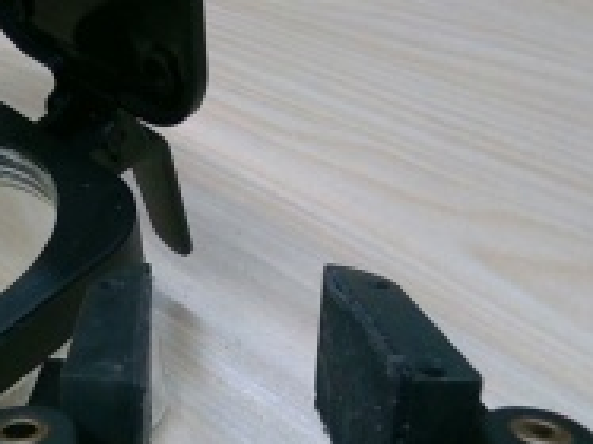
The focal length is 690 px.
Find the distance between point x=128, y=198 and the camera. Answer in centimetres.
About 14.2 centimeters.
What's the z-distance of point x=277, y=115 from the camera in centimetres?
About 29.9 centimeters.
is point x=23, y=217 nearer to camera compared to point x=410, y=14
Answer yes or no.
Yes.
